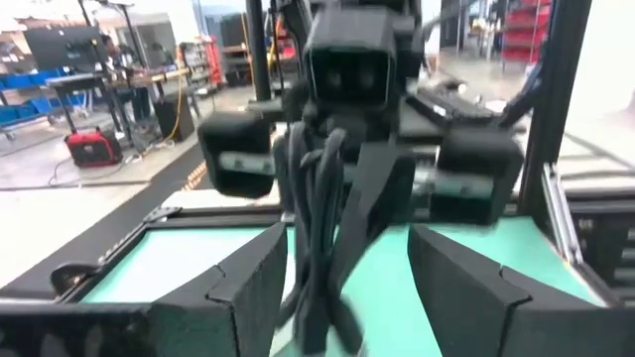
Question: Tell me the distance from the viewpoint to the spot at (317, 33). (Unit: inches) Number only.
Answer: 6.2

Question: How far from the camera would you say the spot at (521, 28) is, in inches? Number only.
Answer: 159.8

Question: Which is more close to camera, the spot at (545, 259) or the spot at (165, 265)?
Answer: spot at (545, 259)

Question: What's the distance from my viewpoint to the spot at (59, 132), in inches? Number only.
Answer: 184.6

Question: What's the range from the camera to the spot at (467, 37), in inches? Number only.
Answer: 173.0

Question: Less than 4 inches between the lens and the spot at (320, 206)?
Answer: no

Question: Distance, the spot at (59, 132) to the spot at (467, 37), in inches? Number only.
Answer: 237.4

